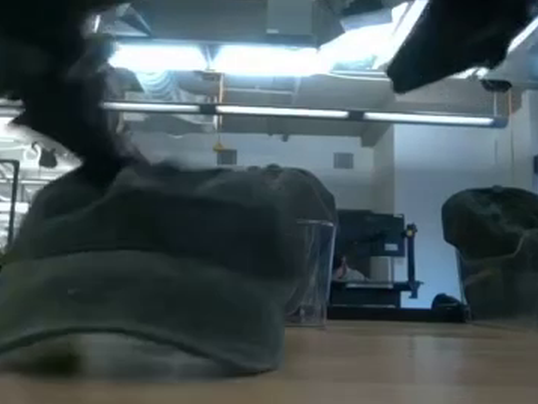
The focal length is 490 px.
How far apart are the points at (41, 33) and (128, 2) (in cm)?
5.4
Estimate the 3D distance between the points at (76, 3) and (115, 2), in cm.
2.3
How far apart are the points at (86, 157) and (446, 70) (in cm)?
28.4
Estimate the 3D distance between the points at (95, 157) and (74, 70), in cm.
6.1
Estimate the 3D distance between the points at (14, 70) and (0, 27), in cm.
7.5
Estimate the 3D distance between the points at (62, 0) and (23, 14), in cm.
2.4
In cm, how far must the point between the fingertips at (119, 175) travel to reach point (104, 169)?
1.3
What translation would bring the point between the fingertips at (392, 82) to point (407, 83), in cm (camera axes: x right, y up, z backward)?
1.6, 0.4, -1.5
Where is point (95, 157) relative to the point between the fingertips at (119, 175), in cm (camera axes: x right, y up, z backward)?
-1.2, 1.0, 1.6
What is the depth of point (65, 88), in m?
0.292
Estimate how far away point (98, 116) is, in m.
0.340
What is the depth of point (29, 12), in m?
0.282
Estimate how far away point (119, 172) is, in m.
0.346
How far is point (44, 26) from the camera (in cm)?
28.5
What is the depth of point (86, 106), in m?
0.320
